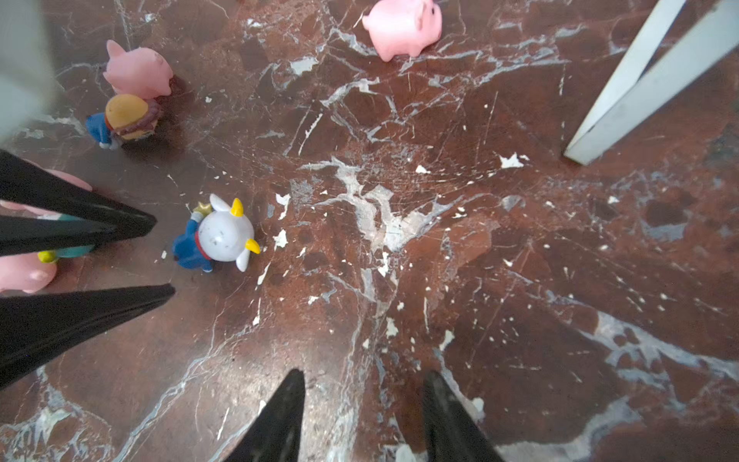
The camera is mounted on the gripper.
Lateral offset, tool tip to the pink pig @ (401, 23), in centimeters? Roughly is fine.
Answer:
3cm right.
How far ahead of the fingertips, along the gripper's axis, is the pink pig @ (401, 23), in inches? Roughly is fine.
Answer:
About 5in.
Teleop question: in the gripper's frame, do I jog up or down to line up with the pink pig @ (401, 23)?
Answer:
Up.
